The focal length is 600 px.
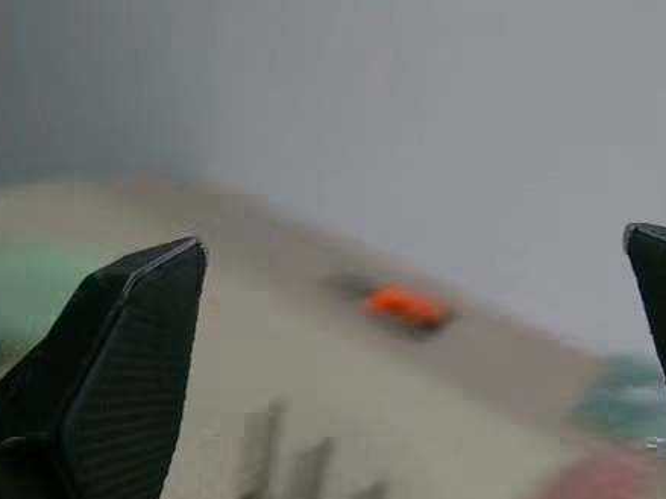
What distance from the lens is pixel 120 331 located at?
7.1cm

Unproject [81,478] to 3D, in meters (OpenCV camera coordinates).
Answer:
(-0.026, 0.024, 0.064)

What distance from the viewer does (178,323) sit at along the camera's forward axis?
0.090 metres

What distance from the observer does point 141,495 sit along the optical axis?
3.04 inches

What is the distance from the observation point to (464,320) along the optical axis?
68.6cm

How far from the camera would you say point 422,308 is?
26.53 inches

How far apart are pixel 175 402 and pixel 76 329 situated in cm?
2.4

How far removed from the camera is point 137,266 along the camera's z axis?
0.260 ft

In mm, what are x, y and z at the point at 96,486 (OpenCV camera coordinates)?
(-26, 26, 67)

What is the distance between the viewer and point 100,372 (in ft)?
0.221

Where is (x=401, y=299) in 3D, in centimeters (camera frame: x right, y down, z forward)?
(7.8, 5.7, 68.6)

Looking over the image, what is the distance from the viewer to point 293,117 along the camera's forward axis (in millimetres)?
838

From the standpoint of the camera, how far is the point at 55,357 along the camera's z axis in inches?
2.62
